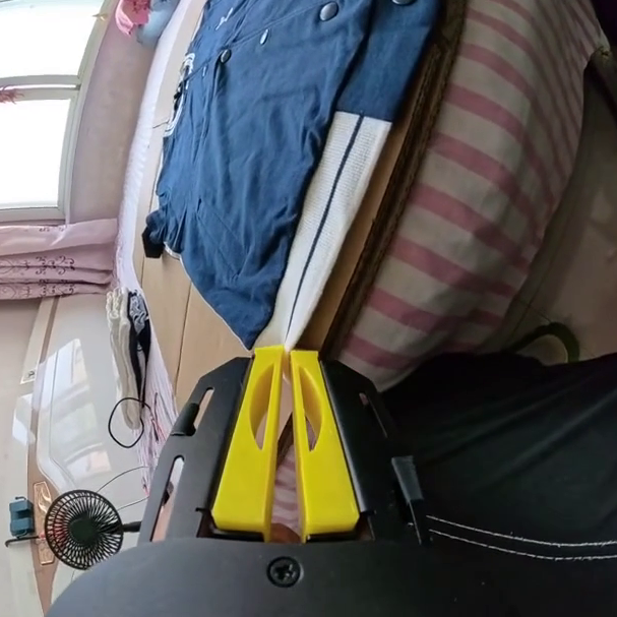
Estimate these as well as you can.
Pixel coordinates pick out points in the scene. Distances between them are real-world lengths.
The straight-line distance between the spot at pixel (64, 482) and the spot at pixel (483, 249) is 158.5 centimetres.
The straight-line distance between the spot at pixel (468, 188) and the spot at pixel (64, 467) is 164.3 centimetres.
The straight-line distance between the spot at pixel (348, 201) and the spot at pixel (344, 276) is 5.3 centimetres.
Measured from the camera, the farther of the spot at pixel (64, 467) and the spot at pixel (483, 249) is the spot at pixel (64, 467).
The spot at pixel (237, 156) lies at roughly 30.9 centimetres from the camera.
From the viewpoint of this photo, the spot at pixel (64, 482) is 80.9 centimetres away.
